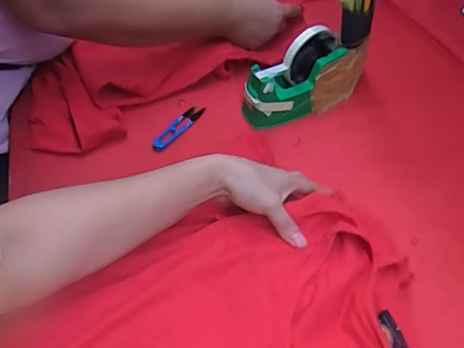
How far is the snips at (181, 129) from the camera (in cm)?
60.9
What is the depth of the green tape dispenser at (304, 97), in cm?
57.8
